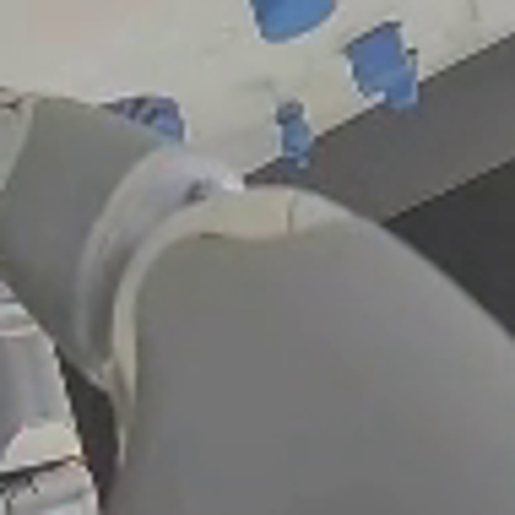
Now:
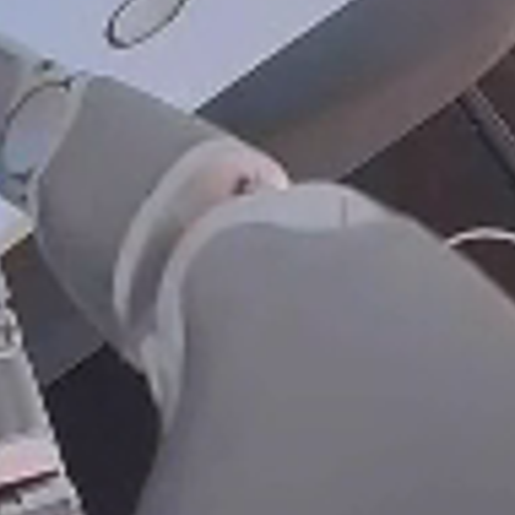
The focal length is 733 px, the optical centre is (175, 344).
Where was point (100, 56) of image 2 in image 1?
out of view
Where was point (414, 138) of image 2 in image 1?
out of view
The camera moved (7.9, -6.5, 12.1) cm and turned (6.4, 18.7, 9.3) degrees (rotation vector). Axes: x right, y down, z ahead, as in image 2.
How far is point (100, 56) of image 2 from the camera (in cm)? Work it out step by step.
Match in image 1: out of view, so can't triangulate
Estimated depth ≈ 16.2 cm
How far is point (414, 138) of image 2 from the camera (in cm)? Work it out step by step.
Match in image 1: out of view, so can't triangulate
Estimated depth ≈ 66.6 cm
